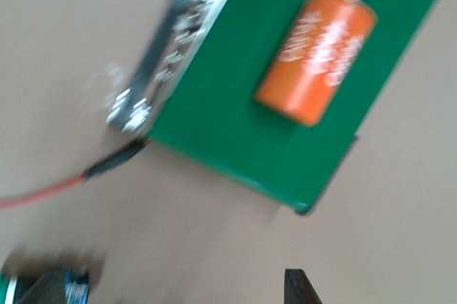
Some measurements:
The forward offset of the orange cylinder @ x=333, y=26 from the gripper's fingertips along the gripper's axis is 9.6 cm.
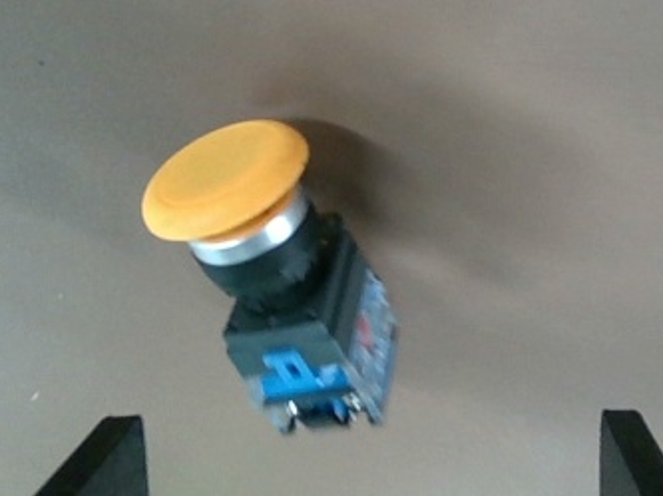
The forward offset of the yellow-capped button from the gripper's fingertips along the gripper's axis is 0.8 cm.
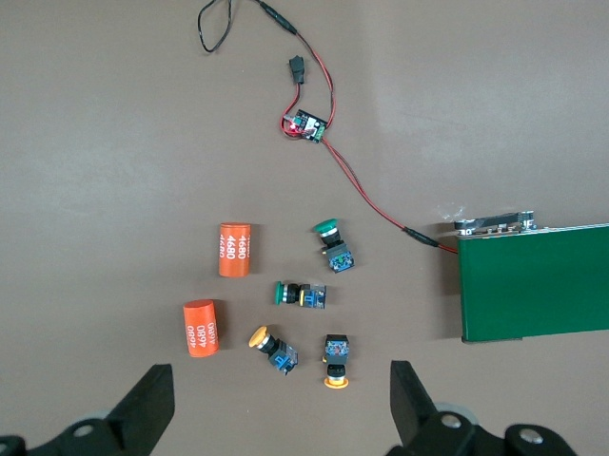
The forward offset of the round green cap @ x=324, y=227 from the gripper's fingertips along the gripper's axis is 39.6 cm.
